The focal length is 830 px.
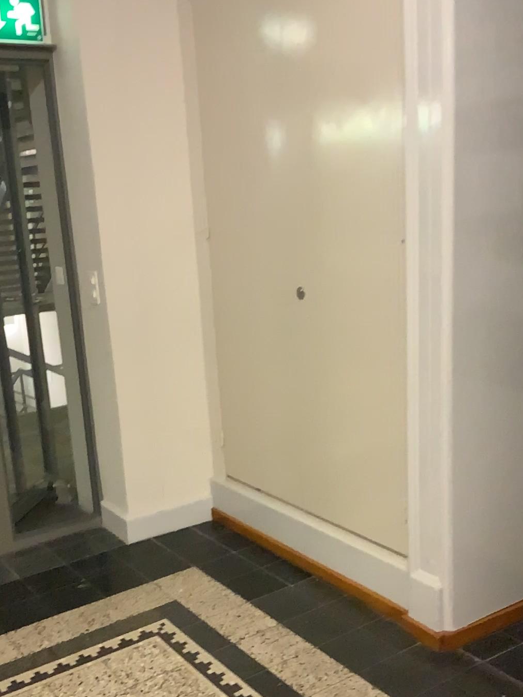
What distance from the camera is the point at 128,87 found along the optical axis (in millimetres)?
3441

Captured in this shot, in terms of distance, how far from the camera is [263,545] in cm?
357

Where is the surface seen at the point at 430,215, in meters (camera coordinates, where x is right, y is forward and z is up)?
(0.50, 2.50, 0.39)

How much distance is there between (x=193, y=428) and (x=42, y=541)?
86 cm

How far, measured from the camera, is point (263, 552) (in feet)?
11.5

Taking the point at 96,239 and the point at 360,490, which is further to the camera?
the point at 96,239

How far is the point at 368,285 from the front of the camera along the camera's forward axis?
2.81 meters

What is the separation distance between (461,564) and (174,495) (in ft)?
5.04

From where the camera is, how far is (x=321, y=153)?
2914mm

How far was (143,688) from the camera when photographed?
2.54 meters

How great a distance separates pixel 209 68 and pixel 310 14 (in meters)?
0.68

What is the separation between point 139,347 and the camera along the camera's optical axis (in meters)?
3.62

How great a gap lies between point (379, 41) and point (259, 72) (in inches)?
25.9

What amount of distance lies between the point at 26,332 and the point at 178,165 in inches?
49.1

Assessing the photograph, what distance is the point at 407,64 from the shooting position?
2500 mm

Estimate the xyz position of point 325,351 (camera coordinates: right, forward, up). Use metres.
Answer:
(0.24, 3.06, -0.01)

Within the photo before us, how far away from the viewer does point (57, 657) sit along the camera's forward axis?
2.74 metres

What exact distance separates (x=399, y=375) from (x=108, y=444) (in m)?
1.56

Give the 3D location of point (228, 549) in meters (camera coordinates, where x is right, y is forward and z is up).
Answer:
(-0.14, 3.57, -0.88)
